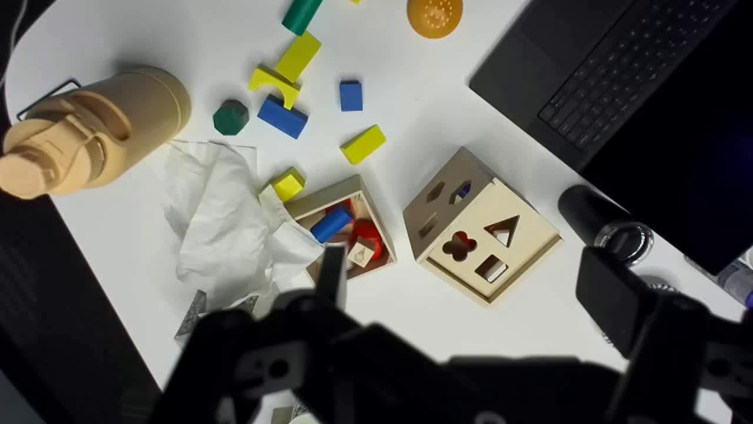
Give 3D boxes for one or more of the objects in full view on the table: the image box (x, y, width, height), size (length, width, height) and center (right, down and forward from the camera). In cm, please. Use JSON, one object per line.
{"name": "wooden shape sorter box", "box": [404, 148, 157, 158], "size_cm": [14.8, 14.3, 14.4], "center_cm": [13.8, 1.4, 61.2]}
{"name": "green toy block", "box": [214, 100, 35, 35], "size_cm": [3.6, 3.5, 4.5], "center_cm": [-19.0, -12.7, 57.7]}

